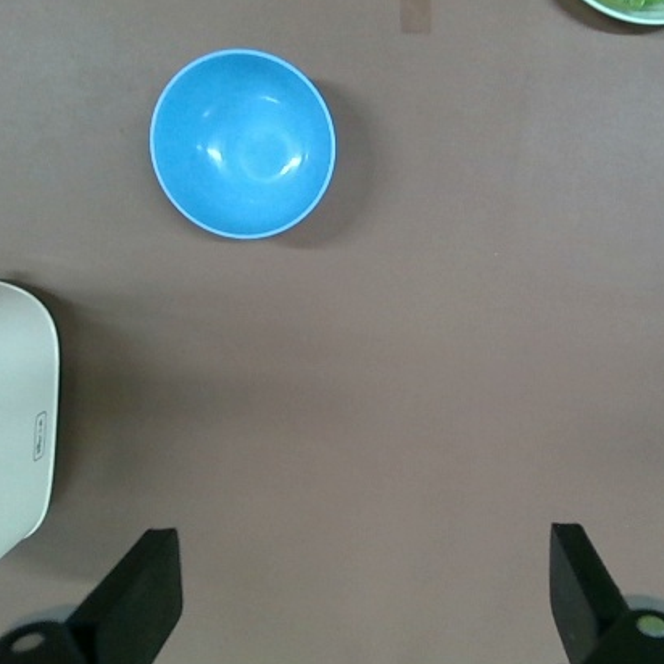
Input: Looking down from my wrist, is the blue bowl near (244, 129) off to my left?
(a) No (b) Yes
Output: b
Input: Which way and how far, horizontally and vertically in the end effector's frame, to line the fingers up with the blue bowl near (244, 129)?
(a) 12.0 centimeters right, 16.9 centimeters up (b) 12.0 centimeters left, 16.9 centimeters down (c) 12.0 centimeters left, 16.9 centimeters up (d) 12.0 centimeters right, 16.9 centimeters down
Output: c
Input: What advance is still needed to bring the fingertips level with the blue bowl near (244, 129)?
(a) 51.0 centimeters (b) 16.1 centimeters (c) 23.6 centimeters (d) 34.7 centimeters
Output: d
